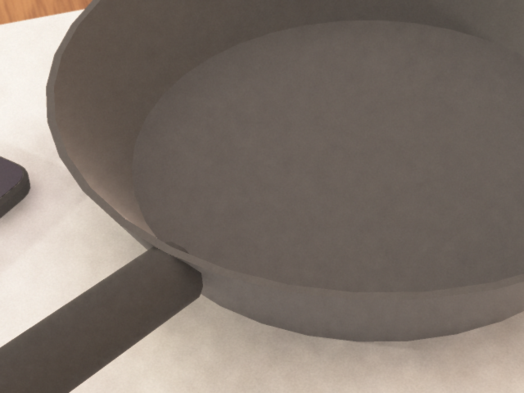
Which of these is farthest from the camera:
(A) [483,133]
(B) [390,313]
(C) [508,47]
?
(C) [508,47]

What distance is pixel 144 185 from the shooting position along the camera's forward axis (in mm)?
466

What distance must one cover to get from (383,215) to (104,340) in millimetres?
137

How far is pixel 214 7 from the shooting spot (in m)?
0.528

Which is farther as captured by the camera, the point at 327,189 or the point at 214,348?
the point at 327,189

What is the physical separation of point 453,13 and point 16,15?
127.7 cm

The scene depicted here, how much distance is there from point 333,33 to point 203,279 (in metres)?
0.186

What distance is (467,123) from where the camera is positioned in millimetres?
488

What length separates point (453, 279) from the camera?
42.2 centimetres

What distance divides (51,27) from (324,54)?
5.05 inches

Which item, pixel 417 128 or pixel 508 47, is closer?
pixel 417 128

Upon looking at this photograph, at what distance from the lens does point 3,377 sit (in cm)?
32.6

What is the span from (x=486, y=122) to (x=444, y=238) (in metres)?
0.071

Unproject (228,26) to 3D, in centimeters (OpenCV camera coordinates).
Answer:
(-1.4, -7.4, 53.3)

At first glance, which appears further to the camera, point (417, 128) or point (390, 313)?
point (417, 128)

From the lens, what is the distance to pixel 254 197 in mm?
458

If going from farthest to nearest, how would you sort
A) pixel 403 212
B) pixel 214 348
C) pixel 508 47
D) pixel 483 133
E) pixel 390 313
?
pixel 508 47 → pixel 483 133 → pixel 403 212 → pixel 214 348 → pixel 390 313

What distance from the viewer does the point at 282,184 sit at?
463 mm

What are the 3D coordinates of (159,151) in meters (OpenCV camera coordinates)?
(-0.040, -0.018, 0.481)

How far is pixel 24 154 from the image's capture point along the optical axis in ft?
1.605

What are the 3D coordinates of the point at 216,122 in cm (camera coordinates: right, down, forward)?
(-1.8, -3.0, 49.4)

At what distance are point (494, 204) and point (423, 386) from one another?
0.089m

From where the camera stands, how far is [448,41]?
53.2cm
